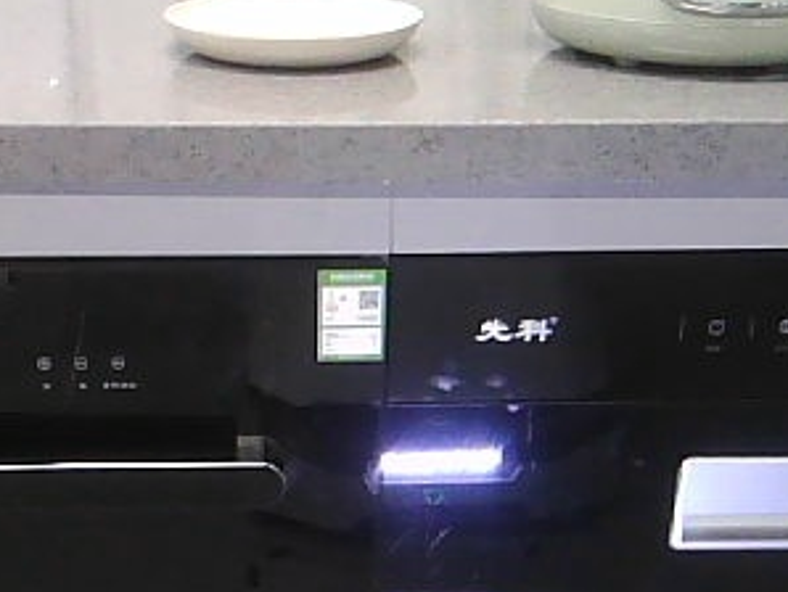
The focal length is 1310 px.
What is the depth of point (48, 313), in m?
0.855
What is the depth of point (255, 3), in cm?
106.5
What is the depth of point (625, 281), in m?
0.855
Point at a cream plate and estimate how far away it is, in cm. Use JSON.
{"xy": [284, 40], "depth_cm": 90.4}
